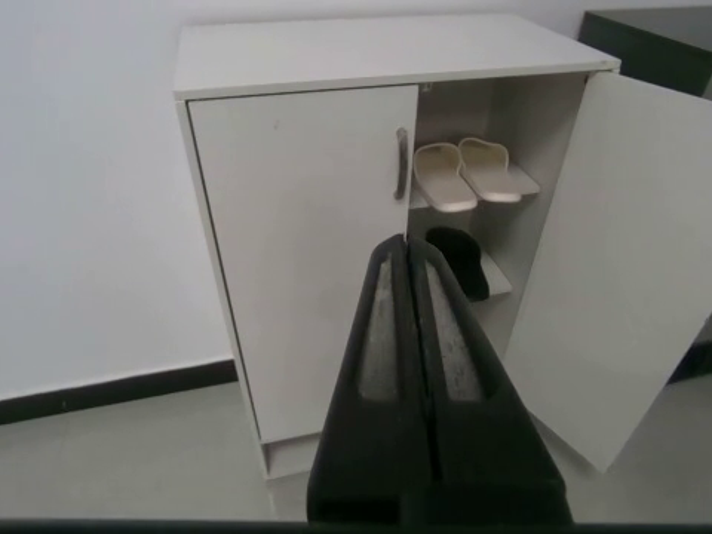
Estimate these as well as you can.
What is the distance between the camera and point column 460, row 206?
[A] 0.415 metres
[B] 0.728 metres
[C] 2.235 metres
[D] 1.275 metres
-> [B] 0.728 metres
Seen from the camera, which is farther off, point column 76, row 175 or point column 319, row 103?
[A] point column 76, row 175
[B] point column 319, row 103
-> [A] point column 76, row 175
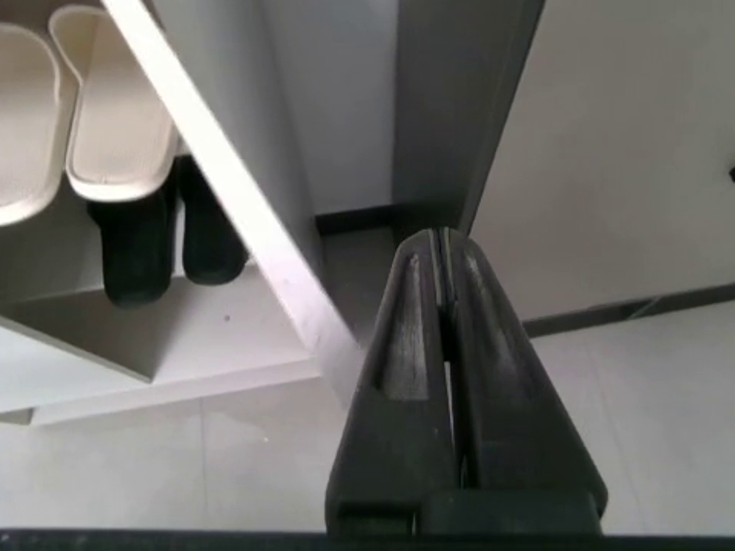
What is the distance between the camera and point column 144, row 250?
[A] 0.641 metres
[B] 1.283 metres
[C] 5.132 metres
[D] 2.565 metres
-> [A] 0.641 metres
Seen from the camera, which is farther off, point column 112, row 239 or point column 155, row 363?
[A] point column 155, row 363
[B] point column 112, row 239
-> [A] point column 155, row 363
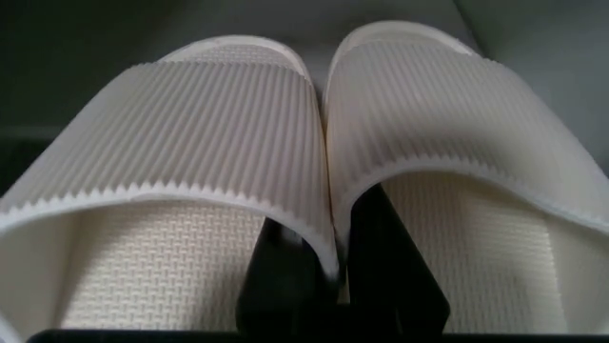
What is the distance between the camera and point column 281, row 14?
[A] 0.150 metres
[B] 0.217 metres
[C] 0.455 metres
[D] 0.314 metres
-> [D] 0.314 metres
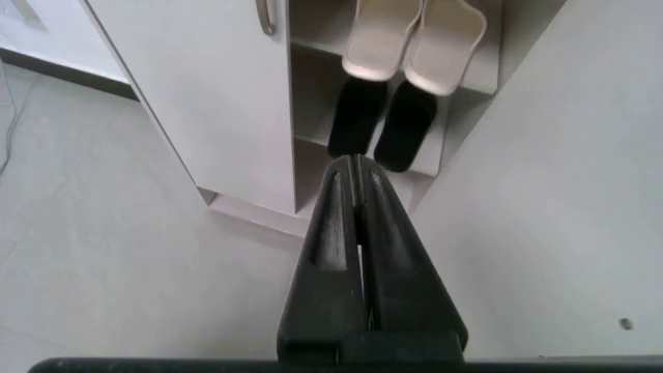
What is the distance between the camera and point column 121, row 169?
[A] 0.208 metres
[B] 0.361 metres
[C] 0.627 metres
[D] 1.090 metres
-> [D] 1.090 metres
